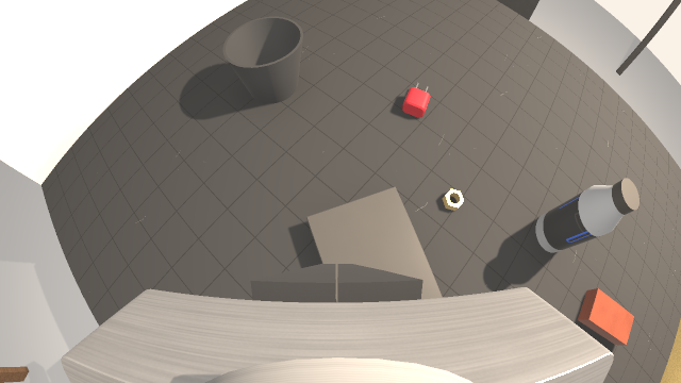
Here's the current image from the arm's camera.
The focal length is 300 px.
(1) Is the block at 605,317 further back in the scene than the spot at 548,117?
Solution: No.
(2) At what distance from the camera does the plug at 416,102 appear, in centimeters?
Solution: 32.5 centimeters.
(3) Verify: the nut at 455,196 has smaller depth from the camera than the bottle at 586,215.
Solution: No.
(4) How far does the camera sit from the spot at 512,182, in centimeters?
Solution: 31.3 centimeters.
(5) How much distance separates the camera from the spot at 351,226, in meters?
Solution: 0.270 meters.
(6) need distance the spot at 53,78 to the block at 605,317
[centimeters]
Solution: 79.3 centimeters.
